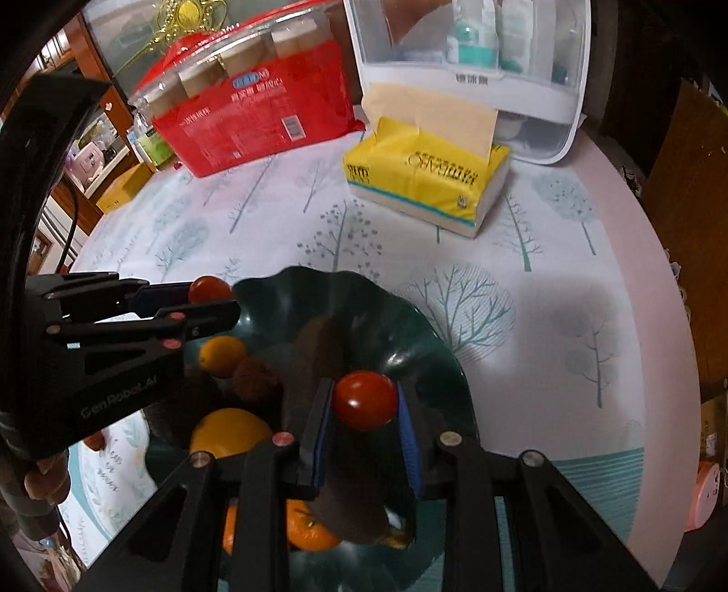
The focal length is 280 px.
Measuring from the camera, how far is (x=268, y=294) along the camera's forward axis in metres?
0.199

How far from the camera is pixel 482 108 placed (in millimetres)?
191

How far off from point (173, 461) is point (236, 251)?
0.207 meters

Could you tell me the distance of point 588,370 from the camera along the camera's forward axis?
0.492ft

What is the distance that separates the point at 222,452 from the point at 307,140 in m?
0.376

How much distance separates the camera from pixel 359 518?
0.329 feet

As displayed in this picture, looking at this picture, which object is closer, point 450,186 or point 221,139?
point 450,186

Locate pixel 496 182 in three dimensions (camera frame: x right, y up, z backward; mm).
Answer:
(114, 114, -203)

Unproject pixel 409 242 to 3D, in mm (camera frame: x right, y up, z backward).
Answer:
(37, 58, -225)

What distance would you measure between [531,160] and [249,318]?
13.54 inches

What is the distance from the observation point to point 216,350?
16.7 centimetres

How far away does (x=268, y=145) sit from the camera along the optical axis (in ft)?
1.064

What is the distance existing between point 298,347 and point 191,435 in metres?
0.090

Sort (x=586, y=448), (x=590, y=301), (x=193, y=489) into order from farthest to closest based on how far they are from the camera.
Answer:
(x=590, y=301)
(x=586, y=448)
(x=193, y=489)

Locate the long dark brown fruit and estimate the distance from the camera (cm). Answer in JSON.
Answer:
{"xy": [319, 360], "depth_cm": 14.7}

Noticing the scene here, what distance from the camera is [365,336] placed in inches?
7.00

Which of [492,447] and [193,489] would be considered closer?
[193,489]

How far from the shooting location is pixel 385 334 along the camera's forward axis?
17.2 centimetres
